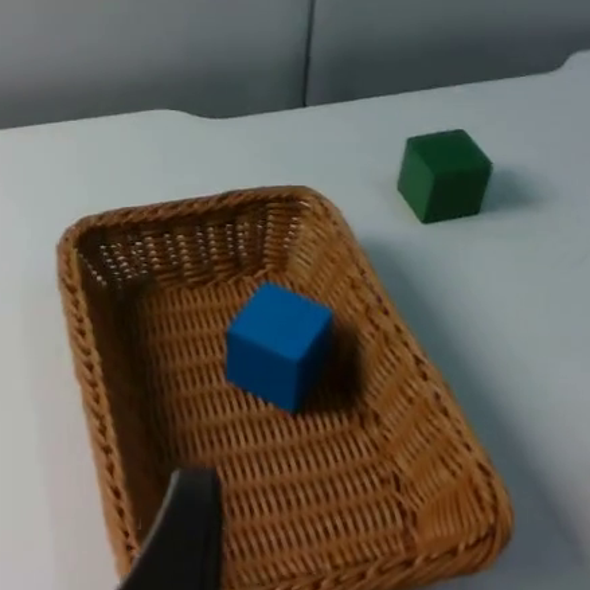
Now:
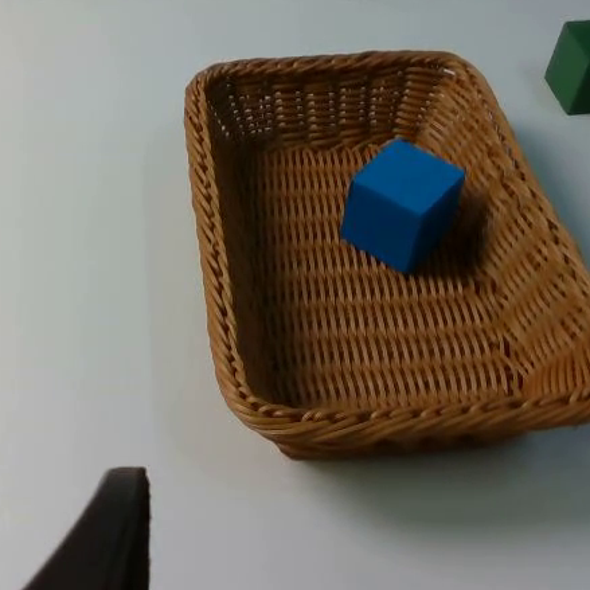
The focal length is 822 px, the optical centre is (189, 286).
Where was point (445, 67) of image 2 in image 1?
[301, 200]
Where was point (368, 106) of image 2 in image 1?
[236, 241]
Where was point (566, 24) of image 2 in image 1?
[409, 140]
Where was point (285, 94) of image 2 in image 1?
[155, 239]
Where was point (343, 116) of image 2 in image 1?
[214, 252]
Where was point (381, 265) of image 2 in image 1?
[268, 406]
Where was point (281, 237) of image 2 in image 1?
[168, 386]
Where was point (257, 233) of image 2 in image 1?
[144, 385]
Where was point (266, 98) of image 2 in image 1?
[137, 244]
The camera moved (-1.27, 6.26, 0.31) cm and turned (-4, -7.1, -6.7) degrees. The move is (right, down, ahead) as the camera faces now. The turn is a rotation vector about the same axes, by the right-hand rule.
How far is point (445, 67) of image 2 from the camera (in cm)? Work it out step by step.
Match in image 1: (301, 200)
Lens distortion: small
Corrected for the turn = (301, 200) rotated by (4, 7.1, 6.7) degrees = (422, 159)
Parallax in y = 159 - 67 = 92 px
Pixels from centre = 159 - 286 = -127 px
Depth = (focal length × move down - pixels from centre × move ahead) / parallax = (822 × 6.26 - (-127) × 0.31) / 92 = (5145.72 - (-39.37)) / 92 = 5185.09 / 92 = 56.4 cm
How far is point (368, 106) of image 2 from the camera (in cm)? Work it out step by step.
Match in image 1: (236, 241)
Lens distortion: small
Corrected for the turn = (236, 241) rotated by (4, 7.1, 6.7) degrees = (348, 194)
Parallax in y = 194 - 106 = 88 px
Pixels from centre = 194 - 286 = -92 px
Depth = (focal length × move down - pixels from centre × move ahead) / parallax = (822 × 6.26 - (-92) × 0.31) / 88 = (5145.72 - (-28.52)) / 88 = 5174.24 / 88 = 58.8 cm
